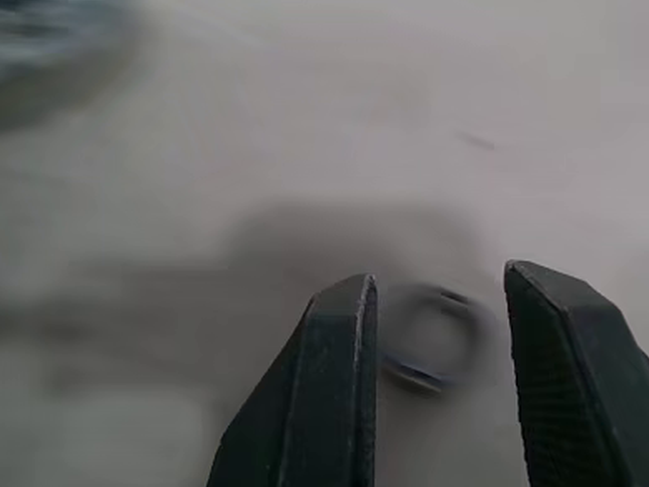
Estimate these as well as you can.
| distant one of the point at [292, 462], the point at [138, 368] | the point at [138, 368] |
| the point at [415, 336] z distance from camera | 11cm |
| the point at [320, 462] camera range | 6cm |
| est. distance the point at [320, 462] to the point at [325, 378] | 1cm |
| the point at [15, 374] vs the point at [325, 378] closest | the point at [325, 378] |
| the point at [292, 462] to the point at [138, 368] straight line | 5cm |
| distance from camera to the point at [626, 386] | 6cm |
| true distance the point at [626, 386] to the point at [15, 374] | 9cm |
